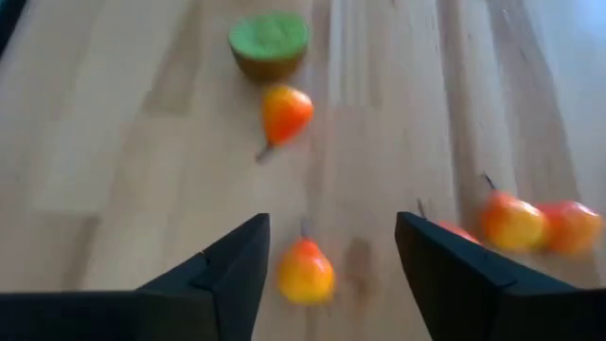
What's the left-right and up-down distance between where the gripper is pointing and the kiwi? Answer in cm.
3.6 cm left; 6.7 cm up

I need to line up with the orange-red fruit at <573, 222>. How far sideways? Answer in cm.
13.8 cm right

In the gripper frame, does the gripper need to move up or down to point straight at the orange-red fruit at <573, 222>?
down

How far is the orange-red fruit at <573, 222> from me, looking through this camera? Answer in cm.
17.1 cm

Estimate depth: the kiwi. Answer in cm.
19.4 cm

